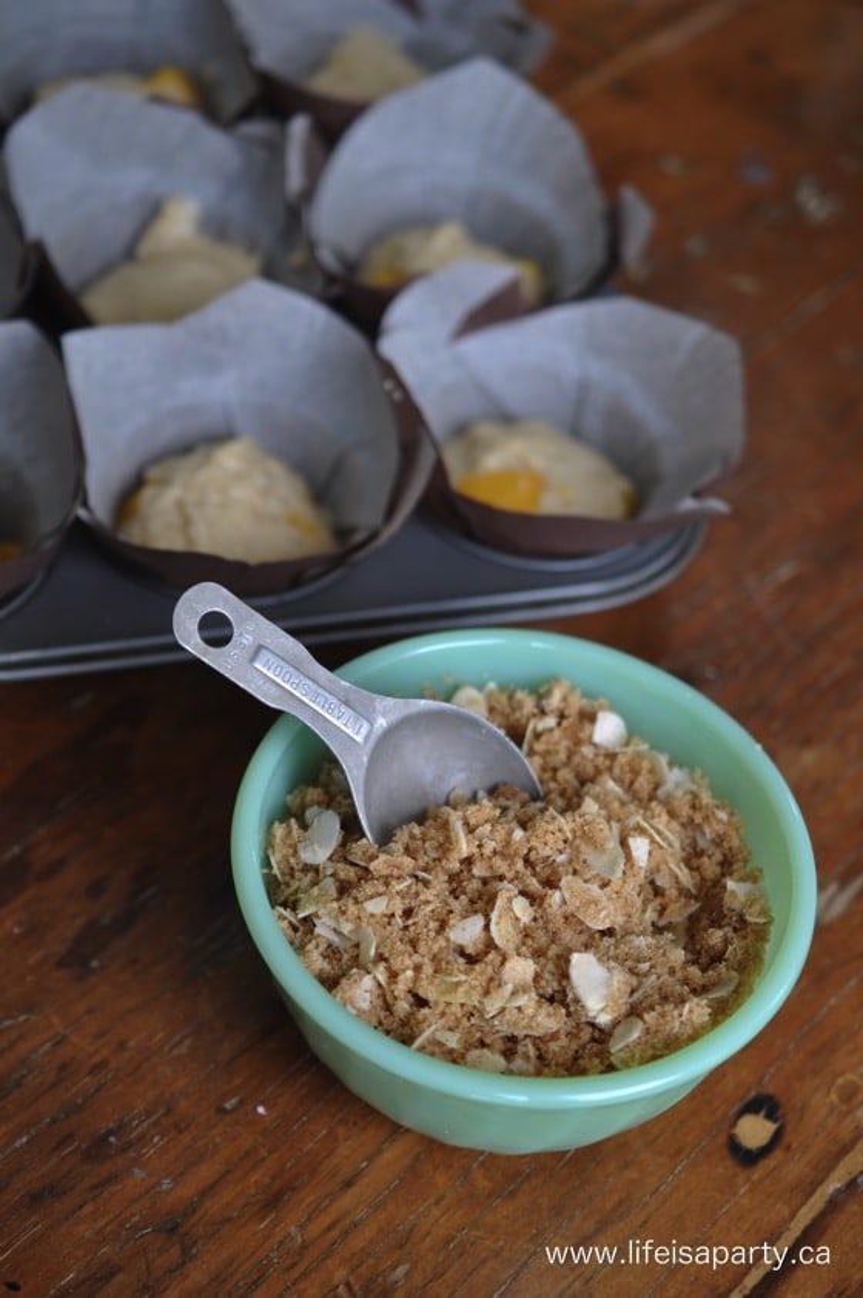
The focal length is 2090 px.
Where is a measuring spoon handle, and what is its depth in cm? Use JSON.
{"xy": [278, 670], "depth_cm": 44.9}
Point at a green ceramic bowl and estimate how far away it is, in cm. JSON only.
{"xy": [532, 1097], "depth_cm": 41.6}
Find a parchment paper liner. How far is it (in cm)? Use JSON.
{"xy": [258, 398], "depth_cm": 60.6}
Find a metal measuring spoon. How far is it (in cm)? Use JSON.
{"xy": [356, 718], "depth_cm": 45.7}
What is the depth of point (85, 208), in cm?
67.3
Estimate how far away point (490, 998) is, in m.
0.433
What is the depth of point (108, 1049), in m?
0.476
